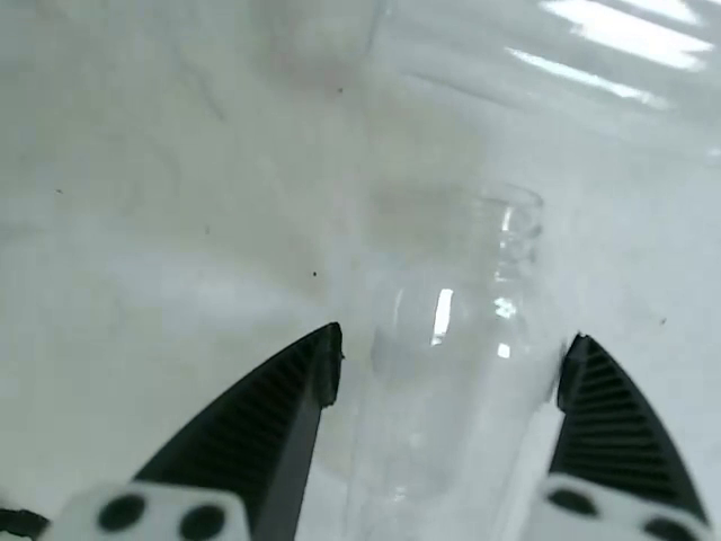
Figure out whether the spot at pixel (86, 28) or the spot at pixel (198, 453) is nearer the camera. Tell me briefly.
Looks like the spot at pixel (198, 453).

Tell me the distance from the viewpoint to the spot at pixel (326, 100). In inches, please. Round it. Tell me briefly.
Approximately 5 inches.

How far is the spot at pixel (25, 65) from where the picture was taken? In inches, please. Round it. Tell me briefly.
Close to 5 inches.

Depth of the spot at pixel (276, 206) from the viewer? In inches, please. Round it. Tell me briefly.
Estimated at 5 inches.

the depth at the spot at pixel (599, 85)? In inches, please. Round it. Tell me briefly.
5 inches, roughly.

Tell me how far it is between the spot at pixel (25, 65) and the spot at pixel (599, 85). In inches, please. Round it. Tell me briefly.
Estimated: 5 inches.

Let me know the depth of the spot at pixel (652, 251). In inches, please. Round it. Tell me briefly.
I'd estimate 5 inches.

